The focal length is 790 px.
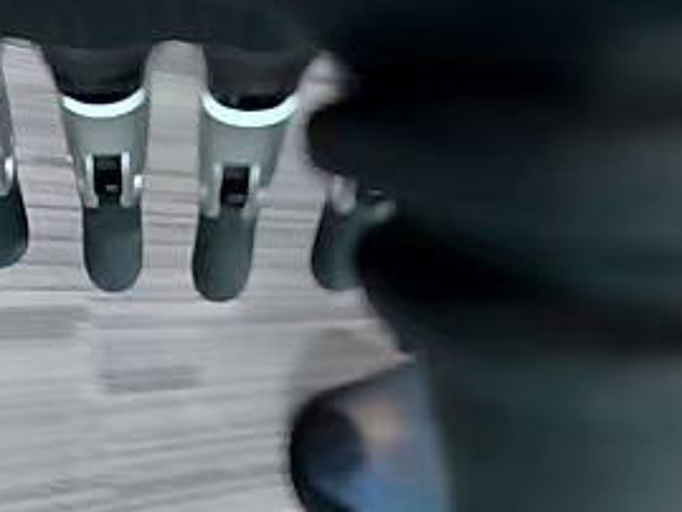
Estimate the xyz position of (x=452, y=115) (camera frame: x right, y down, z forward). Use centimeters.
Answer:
(0.8, -1.0, 6.4)

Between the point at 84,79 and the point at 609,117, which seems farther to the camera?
the point at 84,79

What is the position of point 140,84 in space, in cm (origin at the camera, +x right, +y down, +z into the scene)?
(-3.7, -3.1, 14.9)

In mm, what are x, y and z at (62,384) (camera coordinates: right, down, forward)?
(-238, 107, 648)

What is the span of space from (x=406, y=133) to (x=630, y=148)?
0.02 meters

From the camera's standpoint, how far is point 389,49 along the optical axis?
6.7 cm

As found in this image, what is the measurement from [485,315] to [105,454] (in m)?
0.65

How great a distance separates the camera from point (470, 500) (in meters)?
0.07

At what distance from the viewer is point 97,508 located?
63.9 cm

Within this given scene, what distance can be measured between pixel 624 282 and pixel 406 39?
0.080ft

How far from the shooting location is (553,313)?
0.210ft

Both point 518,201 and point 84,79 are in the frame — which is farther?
point 84,79

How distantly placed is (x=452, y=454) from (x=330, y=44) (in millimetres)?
37

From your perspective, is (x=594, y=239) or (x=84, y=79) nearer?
(x=594, y=239)

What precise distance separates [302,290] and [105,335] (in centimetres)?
23.8

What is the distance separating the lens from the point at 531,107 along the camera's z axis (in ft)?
0.20

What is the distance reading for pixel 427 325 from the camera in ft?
0.23

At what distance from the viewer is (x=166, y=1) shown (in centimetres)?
8.5

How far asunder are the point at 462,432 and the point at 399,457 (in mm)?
738

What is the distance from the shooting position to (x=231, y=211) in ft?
0.54

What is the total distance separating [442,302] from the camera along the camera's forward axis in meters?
0.07
